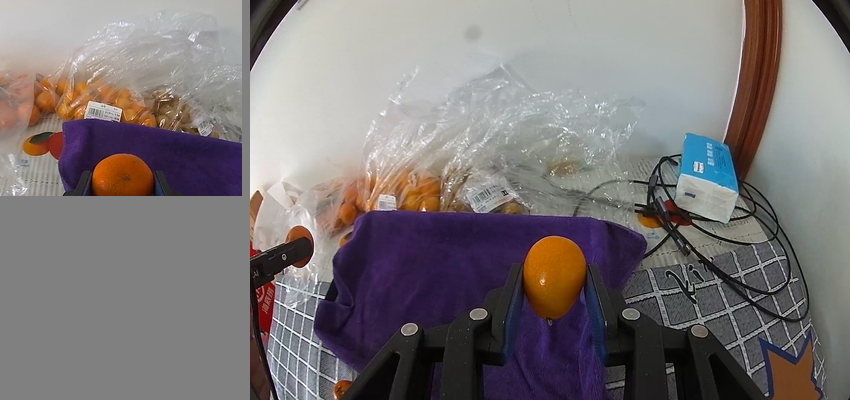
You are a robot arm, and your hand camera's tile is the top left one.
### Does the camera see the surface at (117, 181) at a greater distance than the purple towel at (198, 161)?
no

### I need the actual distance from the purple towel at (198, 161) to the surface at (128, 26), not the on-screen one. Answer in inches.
9.2 in

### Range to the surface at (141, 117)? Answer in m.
0.285 m

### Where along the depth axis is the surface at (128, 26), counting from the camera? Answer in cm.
24.7 cm

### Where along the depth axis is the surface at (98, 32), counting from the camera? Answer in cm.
26.7 cm

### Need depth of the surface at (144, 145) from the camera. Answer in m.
0.252 m

